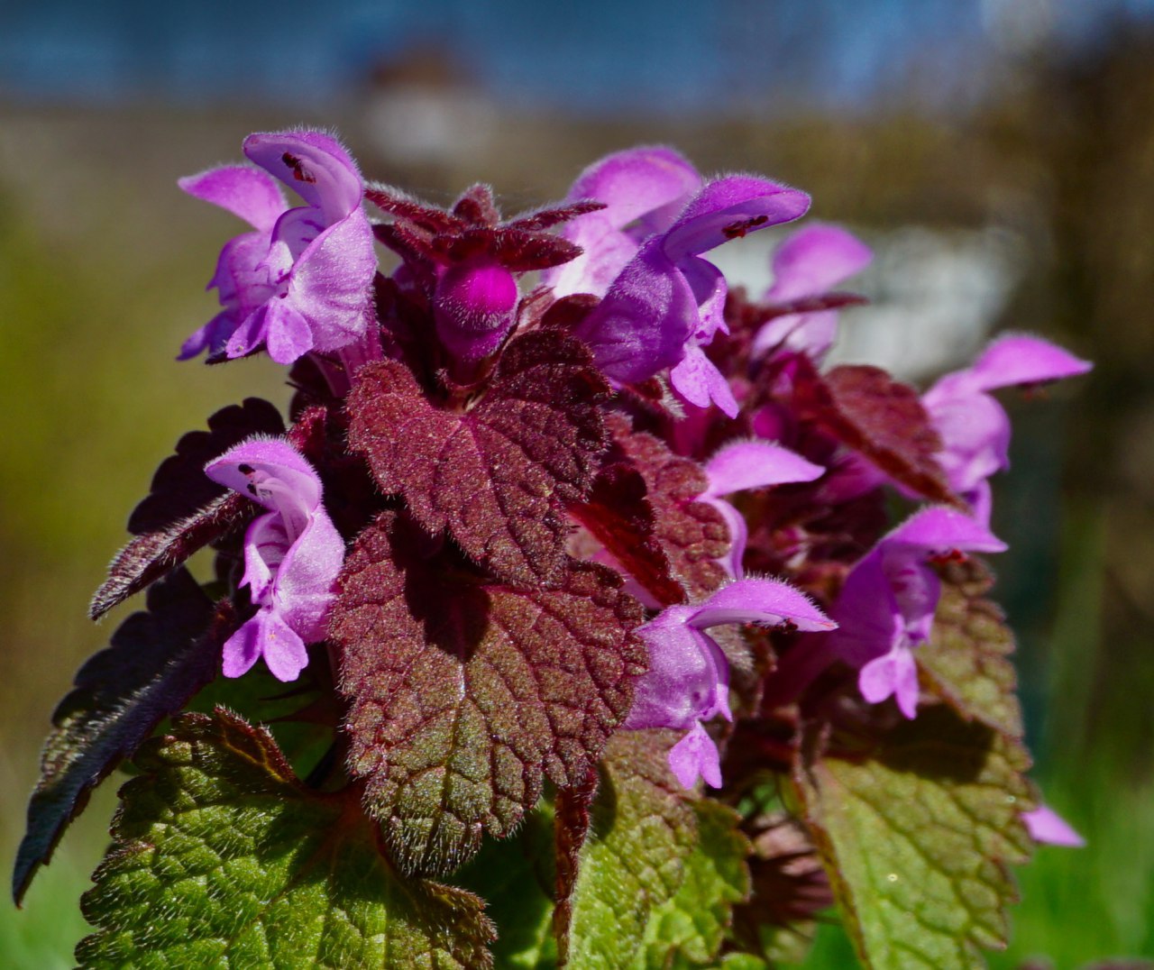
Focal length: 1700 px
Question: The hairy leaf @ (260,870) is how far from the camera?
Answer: About 7.7 centimetres

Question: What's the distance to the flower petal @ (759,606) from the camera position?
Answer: About 8.0 centimetres

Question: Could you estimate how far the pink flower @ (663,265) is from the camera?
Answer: About 8.0 centimetres

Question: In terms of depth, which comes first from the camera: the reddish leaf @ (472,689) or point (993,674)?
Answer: The reddish leaf @ (472,689)

